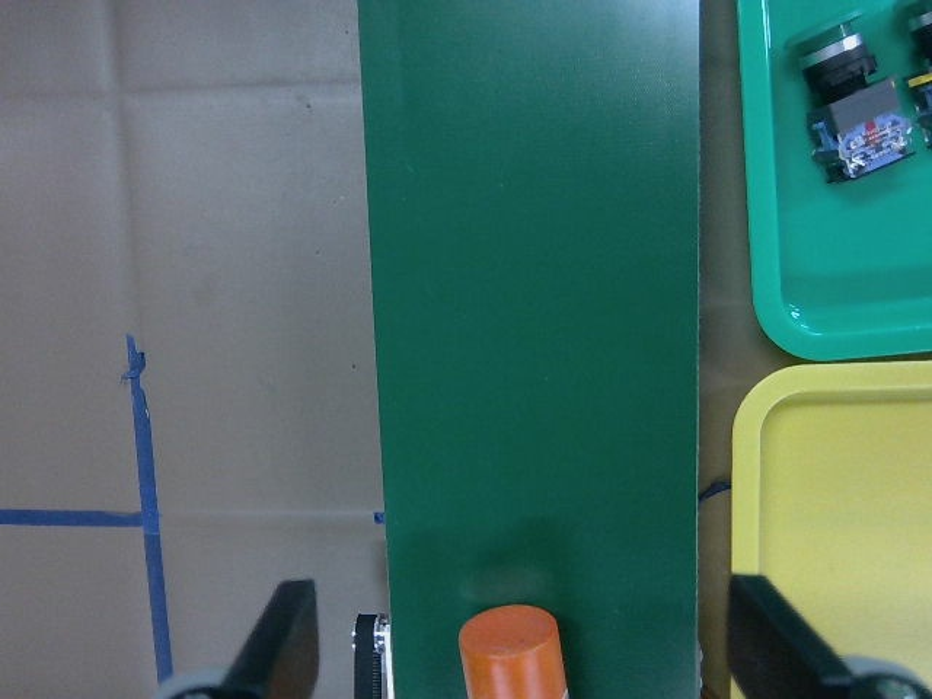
Give me the fingertip distance to the green tray @ (839, 251). Roughly is fine.
Answer:
12 inches
